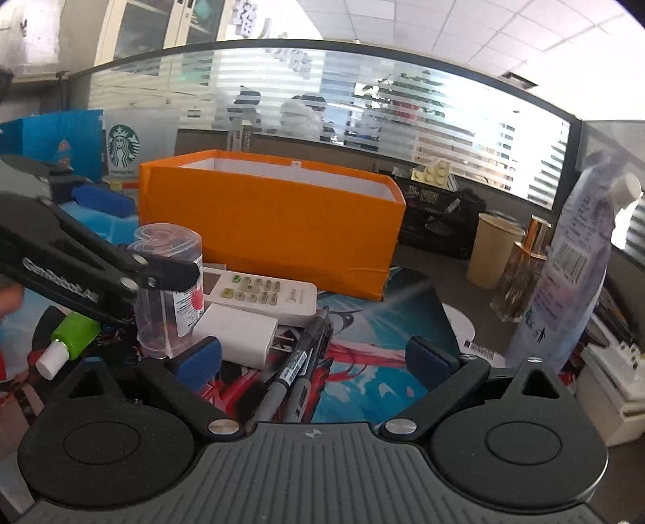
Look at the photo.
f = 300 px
Pixel column 290, row 402 is how far from the camera?
A. 545mm B. 92mm C. 166mm D. 301mm
Answer: C
From where the camera stands, is pixel column 345, row 269 or pixel column 306, row 53 closer?
A. pixel column 345, row 269 B. pixel column 306, row 53
Answer: A
Work out how far pixel column 426, row 48 is from the camera's viewpoint.
A. 4997mm B. 7397mm C. 2281mm D. 3376mm
Answer: D
If I'm looking through this camera, how far away is pixel column 326, row 372?
A. 1815mm B. 206mm C. 426mm D. 880mm
Answer: B
I'm trying to tell which is farther from the camera, pixel column 473, row 324 or pixel column 560, row 300.
A. pixel column 560, row 300 B. pixel column 473, row 324
Answer: B
